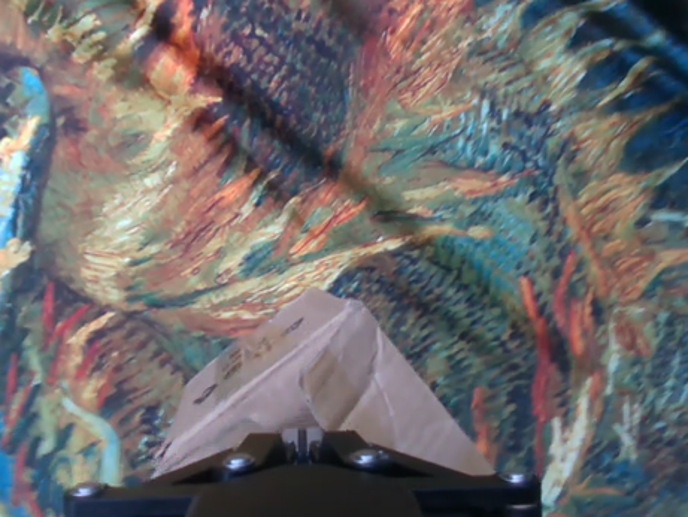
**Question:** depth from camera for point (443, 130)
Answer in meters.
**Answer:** Roughly 0.438 meters from the viewpoint.

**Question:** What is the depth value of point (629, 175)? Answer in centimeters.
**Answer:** Roughly 45.0 centimeters.

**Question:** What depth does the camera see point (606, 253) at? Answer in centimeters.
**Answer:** Estimated at 45.0 centimeters.

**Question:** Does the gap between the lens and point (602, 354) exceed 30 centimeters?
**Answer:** yep

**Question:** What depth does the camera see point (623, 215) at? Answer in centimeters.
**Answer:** Maybe 45.0 centimeters.

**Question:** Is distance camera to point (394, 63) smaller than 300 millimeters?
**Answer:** nope

